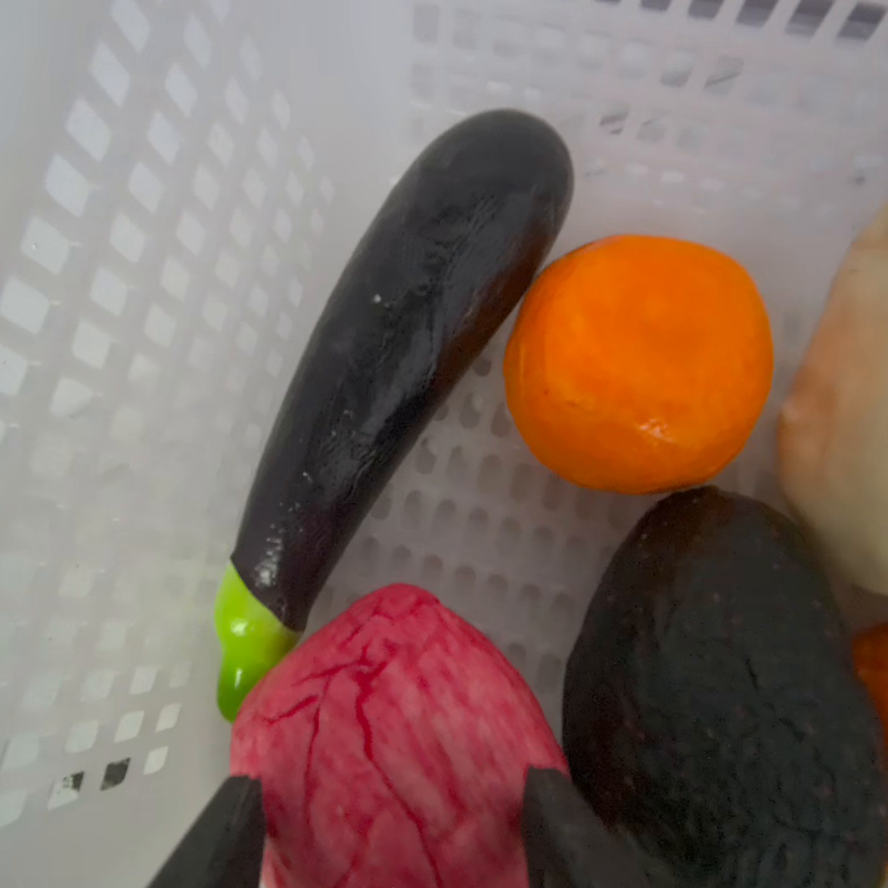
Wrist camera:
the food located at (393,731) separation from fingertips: 0.012m.
